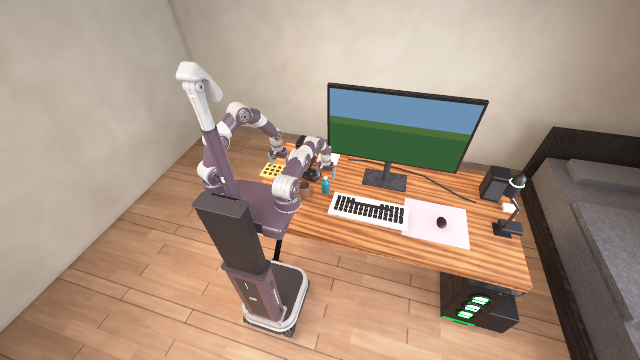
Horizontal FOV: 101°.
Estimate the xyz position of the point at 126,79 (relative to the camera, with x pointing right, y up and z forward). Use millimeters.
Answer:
(-1875, 974, 2592)

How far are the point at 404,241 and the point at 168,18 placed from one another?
3297mm

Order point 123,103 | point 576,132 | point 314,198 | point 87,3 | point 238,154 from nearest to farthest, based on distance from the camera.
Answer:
point 314,198 → point 87,3 → point 576,132 → point 123,103 → point 238,154

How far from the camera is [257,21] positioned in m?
2.748

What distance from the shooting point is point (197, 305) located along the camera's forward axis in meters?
2.134

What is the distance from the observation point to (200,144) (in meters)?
3.649

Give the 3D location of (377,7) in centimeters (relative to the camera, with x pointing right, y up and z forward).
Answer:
(50.8, 152.5, 236.5)

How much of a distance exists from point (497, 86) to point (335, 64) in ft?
5.167

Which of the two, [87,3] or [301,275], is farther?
[87,3]

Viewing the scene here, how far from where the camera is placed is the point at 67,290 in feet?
7.364

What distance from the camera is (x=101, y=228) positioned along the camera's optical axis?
2630 mm

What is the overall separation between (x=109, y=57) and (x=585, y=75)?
13.624 ft

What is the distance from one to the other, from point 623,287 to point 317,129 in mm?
2937

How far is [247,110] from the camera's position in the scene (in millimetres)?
1209

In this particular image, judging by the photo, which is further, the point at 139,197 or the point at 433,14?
the point at 139,197

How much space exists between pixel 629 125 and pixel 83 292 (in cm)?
499.5

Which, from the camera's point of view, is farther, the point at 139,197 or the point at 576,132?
the point at 139,197

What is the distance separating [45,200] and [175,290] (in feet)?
4.110

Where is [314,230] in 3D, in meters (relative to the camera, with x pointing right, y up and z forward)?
(-0.035, -0.325, 1.721)

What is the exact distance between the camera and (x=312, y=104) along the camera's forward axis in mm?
3235

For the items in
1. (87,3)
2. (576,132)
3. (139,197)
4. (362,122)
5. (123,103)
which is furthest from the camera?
(139,197)

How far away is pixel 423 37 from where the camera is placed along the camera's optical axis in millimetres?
2421

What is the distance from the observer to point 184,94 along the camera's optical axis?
3333 mm
